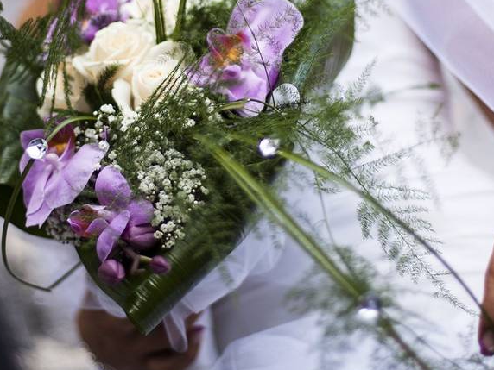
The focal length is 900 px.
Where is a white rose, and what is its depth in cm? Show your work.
Position in the image: (114, 50)
Opposite edges: (78, 70), (151, 32)
Size in pixels = sqrt((151 - 78)**2 + (70 - 32)**2) = 82 px
Real size ~ 6.3 cm
Distance = focal length * real size / size in pixels = 900 * 6.3 / 82 = 69.1 cm
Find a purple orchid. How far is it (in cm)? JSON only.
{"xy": [249, 50], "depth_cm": 66.7}
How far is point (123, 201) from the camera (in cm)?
65.5
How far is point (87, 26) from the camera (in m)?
0.726
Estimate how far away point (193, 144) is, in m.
0.669
